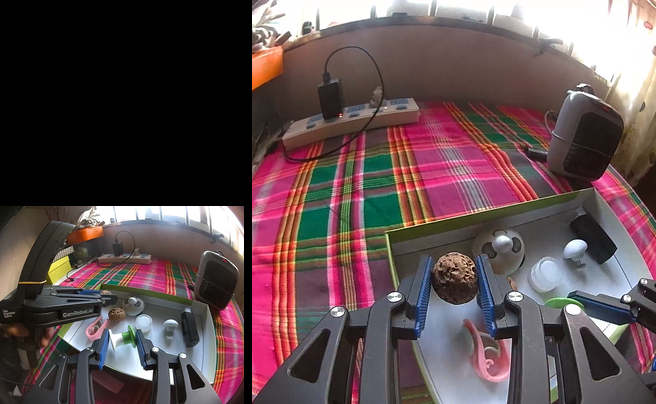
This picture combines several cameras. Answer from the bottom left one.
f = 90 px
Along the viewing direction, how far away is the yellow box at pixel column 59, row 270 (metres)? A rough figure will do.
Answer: Approximately 0.37 m
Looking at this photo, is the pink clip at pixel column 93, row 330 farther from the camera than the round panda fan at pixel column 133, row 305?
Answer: Nope
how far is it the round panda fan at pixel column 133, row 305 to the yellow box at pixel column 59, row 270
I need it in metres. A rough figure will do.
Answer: Approximately 0.43 m
